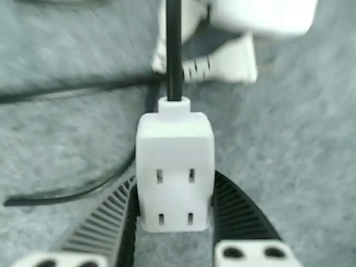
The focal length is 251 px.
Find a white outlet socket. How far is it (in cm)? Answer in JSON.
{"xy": [175, 150], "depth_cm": 9.6}
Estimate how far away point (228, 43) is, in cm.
14.2
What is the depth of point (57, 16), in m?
0.13
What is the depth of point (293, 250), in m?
0.17
